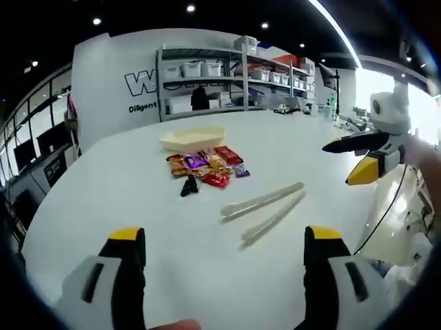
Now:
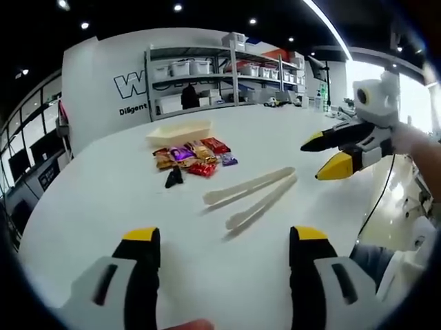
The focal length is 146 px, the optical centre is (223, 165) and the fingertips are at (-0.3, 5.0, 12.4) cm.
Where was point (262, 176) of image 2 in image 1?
[274, 191]
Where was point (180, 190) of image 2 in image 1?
[195, 200]
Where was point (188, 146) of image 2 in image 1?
[202, 154]
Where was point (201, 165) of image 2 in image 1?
[215, 175]
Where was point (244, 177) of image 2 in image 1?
[257, 191]
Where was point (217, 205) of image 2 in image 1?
[232, 217]
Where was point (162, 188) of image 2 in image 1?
[177, 196]
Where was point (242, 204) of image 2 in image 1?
[256, 218]
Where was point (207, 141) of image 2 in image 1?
[220, 150]
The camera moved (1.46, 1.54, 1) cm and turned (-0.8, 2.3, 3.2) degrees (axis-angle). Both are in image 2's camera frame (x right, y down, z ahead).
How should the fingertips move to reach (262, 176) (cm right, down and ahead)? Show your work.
Match in image 1: (274, 191)
Lens distortion: small
With the camera's turn undone = (274, 191) rotated by (0.8, -2.3, -3.2) degrees = (269, 186)
Parallax in y = 186 - 176 = 10 px
Pixels from centre = 186 - 165 = 21 px
Depth = (focal length * move down - pixels from centre * move ahead) / parallax = (146 * 1.54 - 21 * 1) / 10 = (224.84 - 21) / 10 = 203.84 / 10 = 20.4 cm
Right of the camera: about 5.7 cm
Down from the camera: about 1.6 cm
Offset = (right, down, depth) - fingertips = (5.7, 1.6, 20.4) - (-0.3, 5.0, 12.4) = (6.0, -3.4, 8.0) cm
Is that point where the fingertips would close? no
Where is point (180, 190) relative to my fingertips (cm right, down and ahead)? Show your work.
Match in image 1: (195, 200)
Lens distortion: too large to triangulate
Depth: about 20.0 cm
Right of the camera: about -6.2 cm
Down from the camera: about 3.7 cm
Offset = (right, down, depth) - fingertips = (-6.2, 3.7, 20.0) - (-0.3, 5.0, 12.4) = (-5.9, -1.3, 7.6) cm
Is that point where the fingertips would close? no
